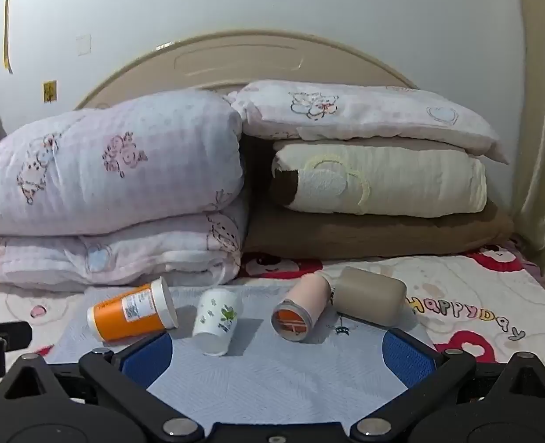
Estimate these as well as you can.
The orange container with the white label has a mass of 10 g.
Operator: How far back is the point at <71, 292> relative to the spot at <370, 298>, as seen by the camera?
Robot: About 5.4 inches
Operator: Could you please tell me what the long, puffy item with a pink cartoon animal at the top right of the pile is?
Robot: It appears to be a pillow.
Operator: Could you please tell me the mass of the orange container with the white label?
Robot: The orange container with the white label has a mass of 10 g.
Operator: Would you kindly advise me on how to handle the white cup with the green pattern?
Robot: Please grip it gently around its sides so that it isn't squashed or knocked over.
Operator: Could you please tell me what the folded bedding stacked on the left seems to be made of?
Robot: Soft, padded fabric
